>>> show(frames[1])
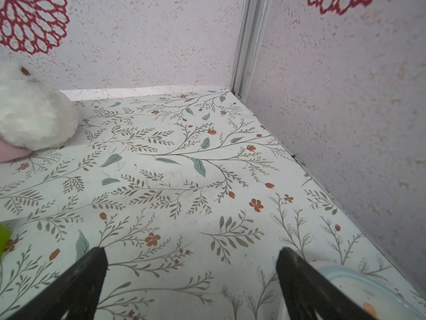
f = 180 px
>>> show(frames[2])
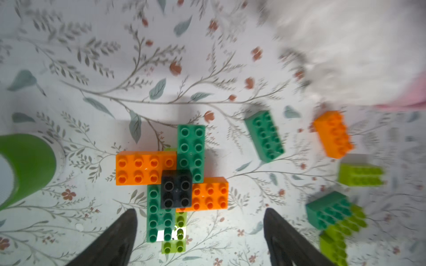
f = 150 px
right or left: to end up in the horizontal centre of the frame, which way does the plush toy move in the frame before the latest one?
Right.
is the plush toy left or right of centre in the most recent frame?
Right.
